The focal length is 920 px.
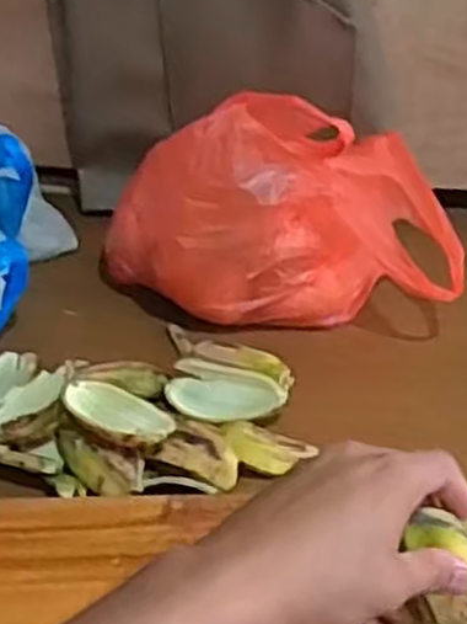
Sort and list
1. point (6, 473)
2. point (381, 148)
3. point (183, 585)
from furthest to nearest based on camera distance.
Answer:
point (381, 148) → point (6, 473) → point (183, 585)

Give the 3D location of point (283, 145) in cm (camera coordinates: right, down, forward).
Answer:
(3.9, -12.4, 72.6)

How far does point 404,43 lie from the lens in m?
0.954

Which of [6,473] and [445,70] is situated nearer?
[6,473]

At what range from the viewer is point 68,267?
930mm

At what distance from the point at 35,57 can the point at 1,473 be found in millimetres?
494

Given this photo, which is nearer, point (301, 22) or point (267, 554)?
point (267, 554)

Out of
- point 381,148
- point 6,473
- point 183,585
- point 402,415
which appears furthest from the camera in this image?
point 381,148

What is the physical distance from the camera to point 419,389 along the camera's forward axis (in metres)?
0.776

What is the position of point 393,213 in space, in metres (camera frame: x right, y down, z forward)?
(0.148, -0.089, 0.861)

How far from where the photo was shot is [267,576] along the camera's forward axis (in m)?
0.366

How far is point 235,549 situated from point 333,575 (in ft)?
0.142

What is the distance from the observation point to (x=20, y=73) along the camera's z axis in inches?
39.44

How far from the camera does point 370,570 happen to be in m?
0.382

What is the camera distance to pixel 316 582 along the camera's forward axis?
0.374 meters

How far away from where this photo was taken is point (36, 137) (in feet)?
3.412

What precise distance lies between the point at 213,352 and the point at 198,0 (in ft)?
1.110

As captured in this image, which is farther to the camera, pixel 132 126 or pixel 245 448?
pixel 132 126

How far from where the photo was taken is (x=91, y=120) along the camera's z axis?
98.1 cm

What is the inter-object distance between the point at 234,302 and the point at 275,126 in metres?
0.161

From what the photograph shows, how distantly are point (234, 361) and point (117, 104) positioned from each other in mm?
335

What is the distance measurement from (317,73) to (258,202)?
224mm

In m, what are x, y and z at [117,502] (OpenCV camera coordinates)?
(-0.079, 0.129, 0.625)
